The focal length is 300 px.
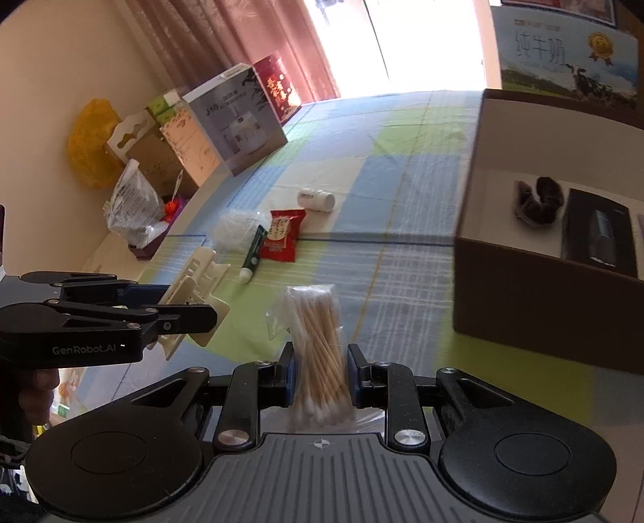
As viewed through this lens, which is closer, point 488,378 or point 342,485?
point 342,485

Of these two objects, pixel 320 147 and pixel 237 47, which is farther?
pixel 237 47

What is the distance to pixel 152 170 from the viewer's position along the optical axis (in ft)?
3.600

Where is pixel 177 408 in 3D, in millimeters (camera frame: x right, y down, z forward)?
(-36, 33, 65)

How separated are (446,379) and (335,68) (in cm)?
156.3

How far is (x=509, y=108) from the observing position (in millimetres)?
248

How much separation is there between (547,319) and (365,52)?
165.0 cm

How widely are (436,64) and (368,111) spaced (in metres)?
1.163

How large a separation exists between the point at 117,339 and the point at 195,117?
450mm

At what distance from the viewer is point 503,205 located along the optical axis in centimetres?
29.0

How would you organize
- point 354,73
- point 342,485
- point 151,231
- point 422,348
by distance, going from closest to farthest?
point 342,485
point 422,348
point 151,231
point 354,73

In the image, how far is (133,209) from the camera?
1.033m

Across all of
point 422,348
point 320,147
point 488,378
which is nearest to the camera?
point 488,378

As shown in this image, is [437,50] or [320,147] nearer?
[320,147]

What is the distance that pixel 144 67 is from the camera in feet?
4.559

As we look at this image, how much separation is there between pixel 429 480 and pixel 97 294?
0.245 metres

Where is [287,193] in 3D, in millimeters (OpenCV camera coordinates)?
(-51, -130, 446)

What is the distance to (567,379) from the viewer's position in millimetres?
171

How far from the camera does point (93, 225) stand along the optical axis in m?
1.335

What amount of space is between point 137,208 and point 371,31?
1.414 meters

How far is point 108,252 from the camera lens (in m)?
1.275

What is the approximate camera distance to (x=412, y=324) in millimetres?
257

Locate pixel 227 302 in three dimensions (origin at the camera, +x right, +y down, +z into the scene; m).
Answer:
(-0.113, 0.028, 0.353)
